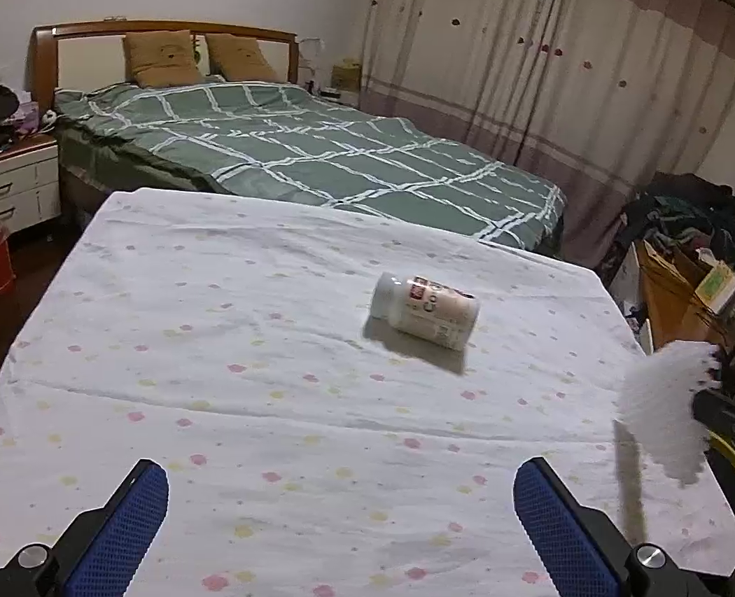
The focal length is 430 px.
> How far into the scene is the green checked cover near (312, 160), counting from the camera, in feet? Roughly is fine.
5
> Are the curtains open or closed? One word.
Closed
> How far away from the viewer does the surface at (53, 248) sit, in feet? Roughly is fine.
5
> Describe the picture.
A white bottle lies on a spotted white cloth between two gripper fingers, with a bed, curtains and cluttered furniture in the background.
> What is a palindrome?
A palindrome is a word or phrase that reads the same forwards and backwards.
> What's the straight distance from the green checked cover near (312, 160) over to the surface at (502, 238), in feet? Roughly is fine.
2
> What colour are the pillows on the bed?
The pillows are brown.
